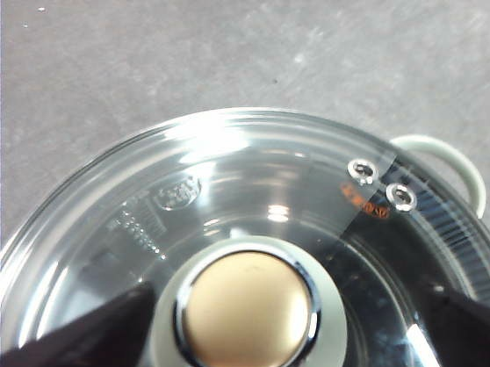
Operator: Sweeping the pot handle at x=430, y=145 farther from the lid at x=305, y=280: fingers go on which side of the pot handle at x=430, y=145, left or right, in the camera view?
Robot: Left
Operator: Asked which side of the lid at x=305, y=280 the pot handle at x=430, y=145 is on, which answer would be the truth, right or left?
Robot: Right
